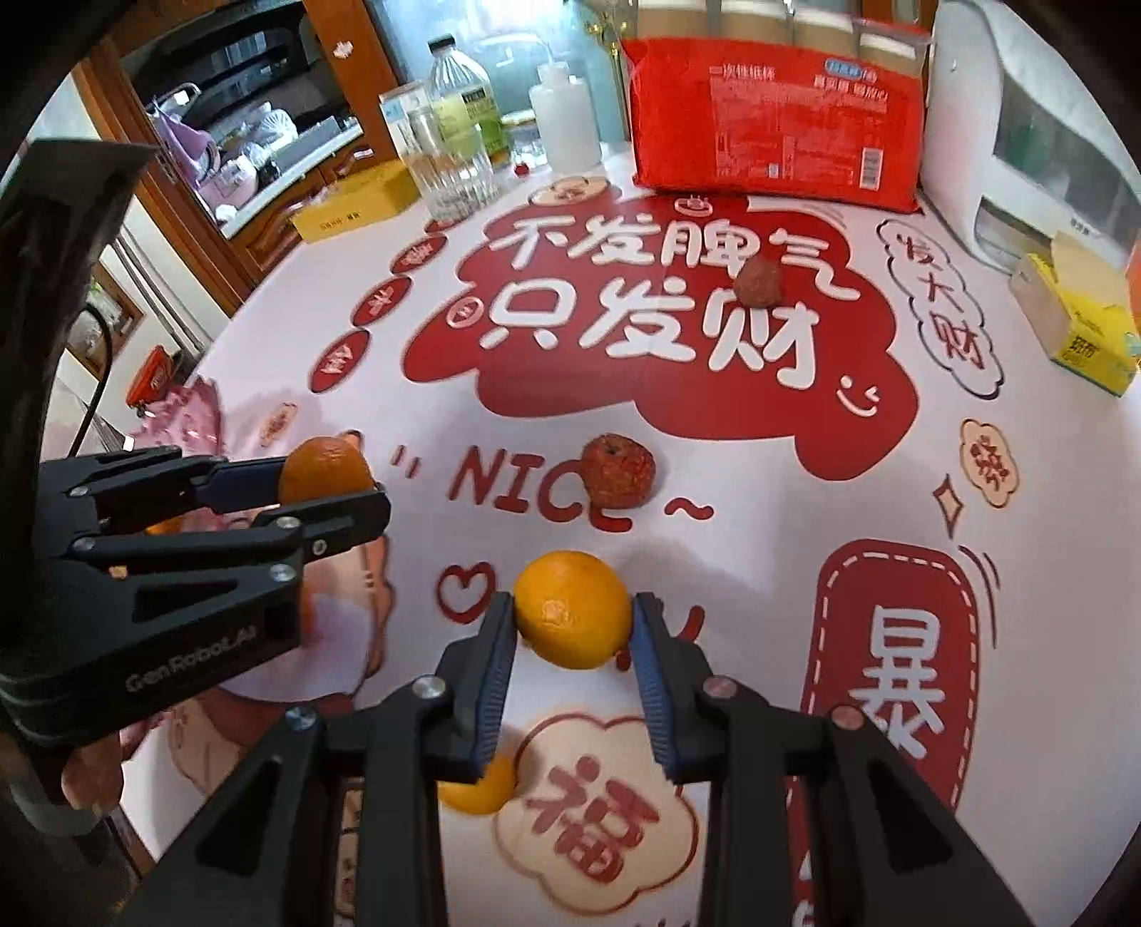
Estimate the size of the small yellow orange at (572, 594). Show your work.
Real size: about 3.3 cm
Endpoints: (572, 551), (572, 669)
Size in pixels = 669 - 551 = 118 px
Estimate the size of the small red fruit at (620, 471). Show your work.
Real size: about 3.1 cm
Endpoints: (581, 471), (655, 471)
Size in pixels = 655 - 581 = 74 px
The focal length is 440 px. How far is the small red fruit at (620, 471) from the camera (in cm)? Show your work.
Distance from the camera = focal length * real size / size in pixels = 440 * 3.1 / 74 = 18.4 cm
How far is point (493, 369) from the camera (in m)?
0.250
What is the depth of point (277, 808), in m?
0.043
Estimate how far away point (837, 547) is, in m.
0.165
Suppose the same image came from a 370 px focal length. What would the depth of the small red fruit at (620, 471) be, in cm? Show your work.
Distance from the camera = focal length * real size / size in pixels = 370 * 3.1 / 74 = 15.5 cm
